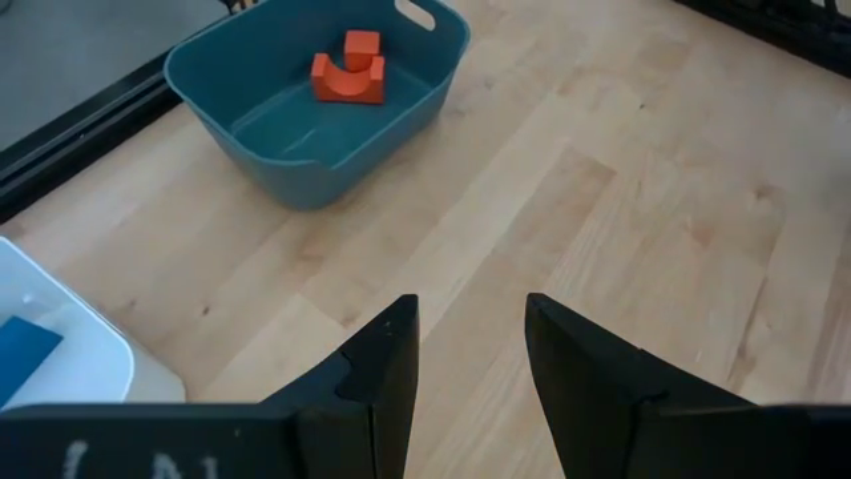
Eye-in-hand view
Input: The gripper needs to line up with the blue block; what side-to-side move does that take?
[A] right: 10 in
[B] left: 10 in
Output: [B]
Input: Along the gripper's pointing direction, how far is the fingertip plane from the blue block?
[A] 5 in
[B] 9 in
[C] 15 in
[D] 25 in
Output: [A]
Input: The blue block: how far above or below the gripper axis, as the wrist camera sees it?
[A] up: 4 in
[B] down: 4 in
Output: [B]
